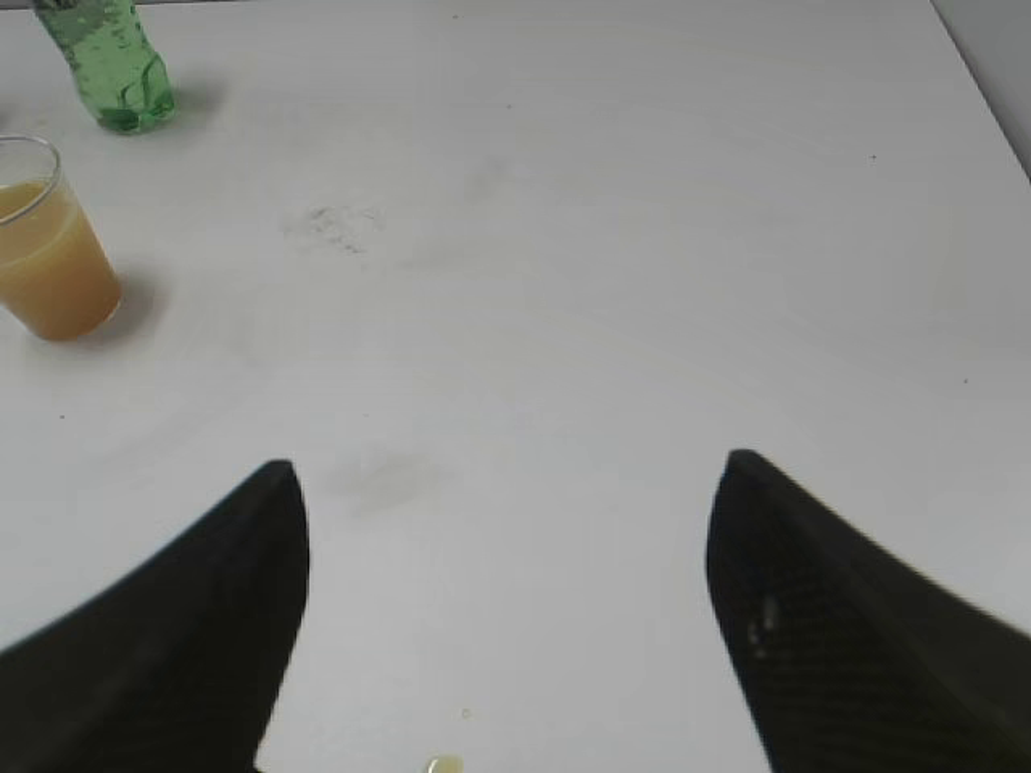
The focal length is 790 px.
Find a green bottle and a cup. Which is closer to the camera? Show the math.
Green bottle: pixel (110, 66), depth ≈ 52.3 cm
Cup: pixel (49, 242), depth ≈ 39.7 cm
Comparison: 39.7 < 52.3
Answer: cup
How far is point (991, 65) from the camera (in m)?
0.550
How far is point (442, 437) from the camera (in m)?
0.389
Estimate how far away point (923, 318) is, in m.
0.424
